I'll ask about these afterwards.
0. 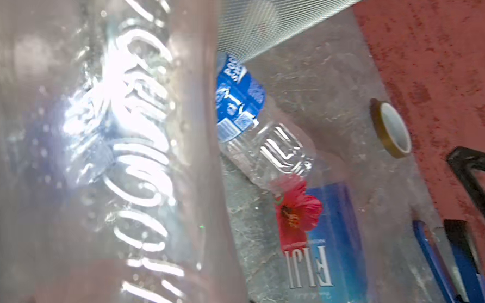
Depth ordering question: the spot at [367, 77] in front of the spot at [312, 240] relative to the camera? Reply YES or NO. NO.
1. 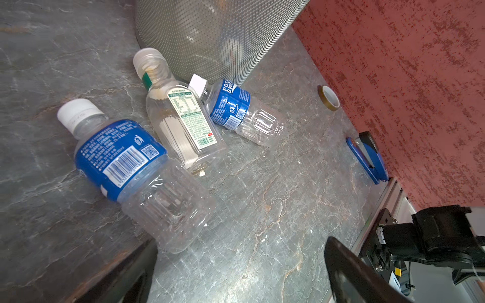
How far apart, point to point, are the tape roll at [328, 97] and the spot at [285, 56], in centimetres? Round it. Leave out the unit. 19
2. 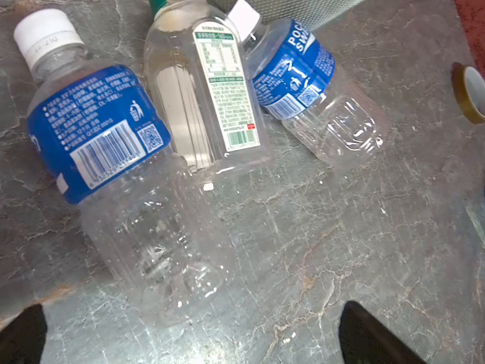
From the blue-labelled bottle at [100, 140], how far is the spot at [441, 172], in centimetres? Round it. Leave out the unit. 46
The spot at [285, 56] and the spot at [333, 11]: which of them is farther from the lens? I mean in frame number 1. spot at [333, 11]
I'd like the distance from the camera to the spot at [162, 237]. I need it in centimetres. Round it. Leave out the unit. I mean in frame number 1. 15
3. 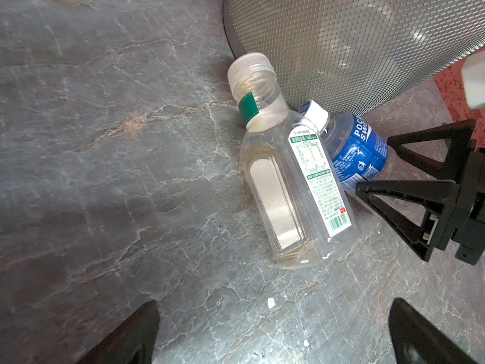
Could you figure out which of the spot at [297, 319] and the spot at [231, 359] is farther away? spot at [297, 319]
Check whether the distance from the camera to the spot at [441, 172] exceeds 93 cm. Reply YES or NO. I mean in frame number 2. NO.
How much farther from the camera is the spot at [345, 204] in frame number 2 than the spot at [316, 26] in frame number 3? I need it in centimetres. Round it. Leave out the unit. 15
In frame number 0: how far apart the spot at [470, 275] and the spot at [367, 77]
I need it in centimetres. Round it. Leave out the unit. 31
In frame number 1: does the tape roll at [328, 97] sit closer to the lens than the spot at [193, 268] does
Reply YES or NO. NO.
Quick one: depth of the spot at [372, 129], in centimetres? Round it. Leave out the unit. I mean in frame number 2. 26
